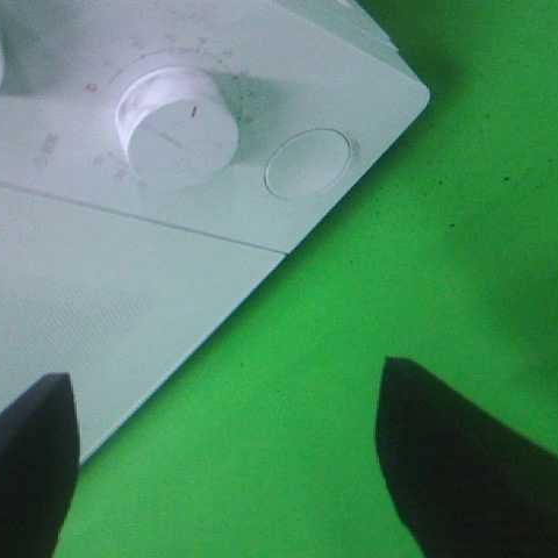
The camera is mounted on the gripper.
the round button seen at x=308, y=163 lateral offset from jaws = 3.9 centimetres right.
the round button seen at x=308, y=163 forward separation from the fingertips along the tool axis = 12.0 centimetres.
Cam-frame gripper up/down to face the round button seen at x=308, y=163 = Up.
